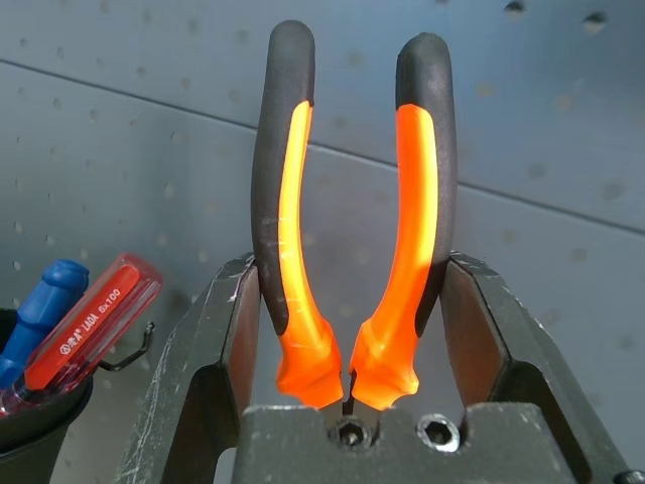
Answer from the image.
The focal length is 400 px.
Along the camera's viewing axis, the spot at [566, 189] is fourteen centimetres out.
Of the two, the spot at [383, 86] and the spot at [310, 310], the one nearest the camera is the spot at [310, 310].
Of the spot at [155, 250] and the orange-and-black pliers at [287, 202], nearest the camera position is the orange-and-black pliers at [287, 202].
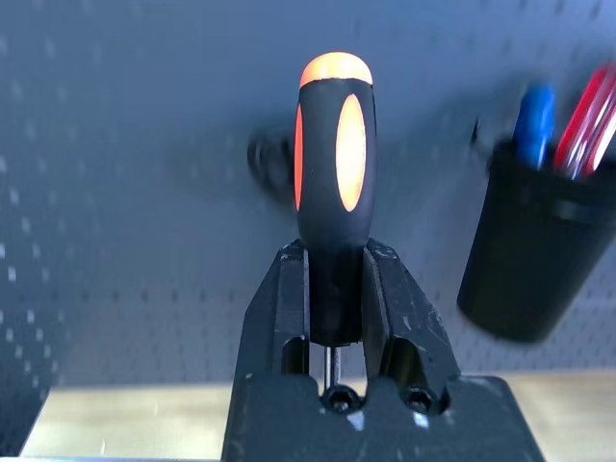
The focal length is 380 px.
Along the camera's viewing axis, the slim black-and-orange-handled screwdriver at [334, 178] is eleven centimetres out.
Of the two, the spot at [271, 320] and the spot at [491, 250], the one nearest the camera is the spot at [271, 320].
Of the spot at [425, 137] and the spot at [142, 283], nearest the camera position is the spot at [425, 137].
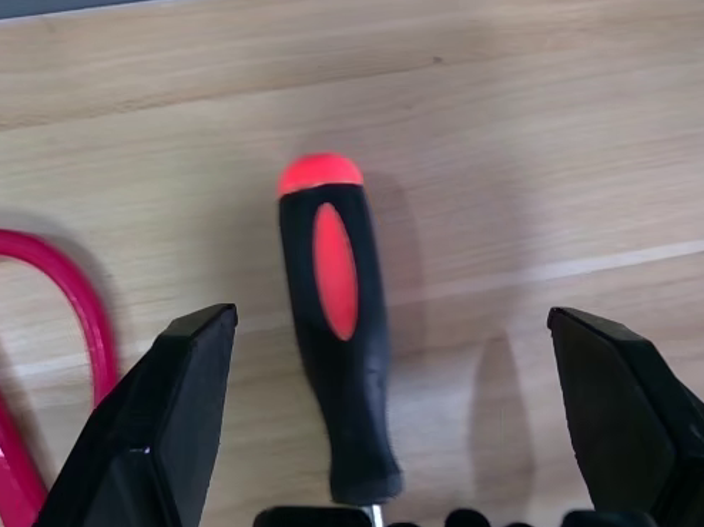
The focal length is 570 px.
Along the camera's viewing axis, the spot at [399, 368] is fifteen centimetres out.
Of the two, the spot at [69, 284] and the spot at [468, 47], the one nearest the camera is the spot at [69, 284].
